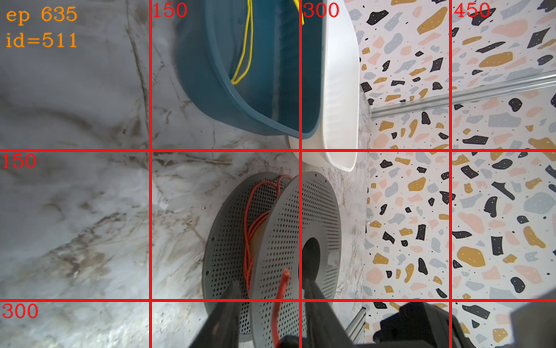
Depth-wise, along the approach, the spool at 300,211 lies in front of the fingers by 0.11 meters.
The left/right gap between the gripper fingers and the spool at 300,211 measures 0.03 meters right.
